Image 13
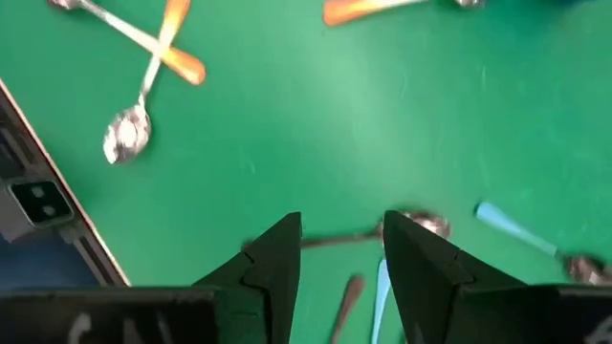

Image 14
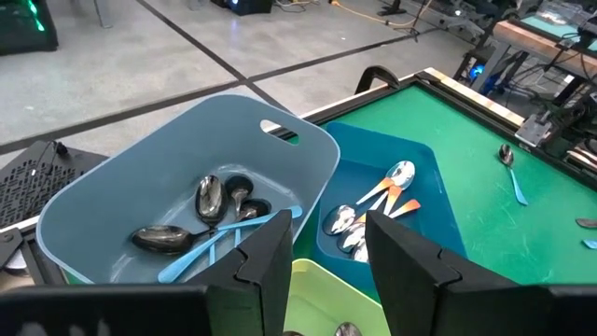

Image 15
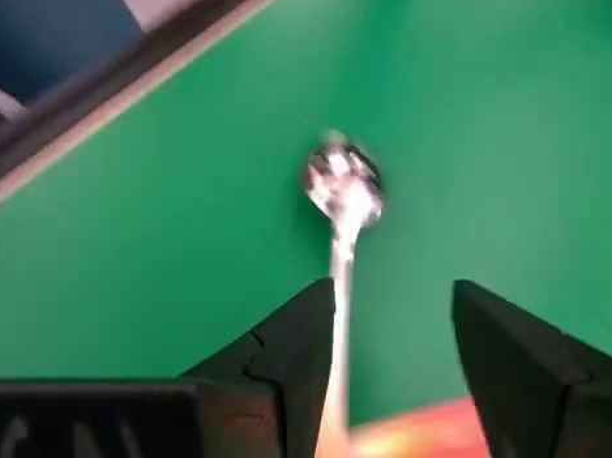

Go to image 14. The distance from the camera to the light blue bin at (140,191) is 32 centimeters.
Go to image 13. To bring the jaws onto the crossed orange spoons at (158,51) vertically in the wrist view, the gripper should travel 6 centimeters up.
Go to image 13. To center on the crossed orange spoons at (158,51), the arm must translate left.
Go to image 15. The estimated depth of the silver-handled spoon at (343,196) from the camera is 16 centimeters.
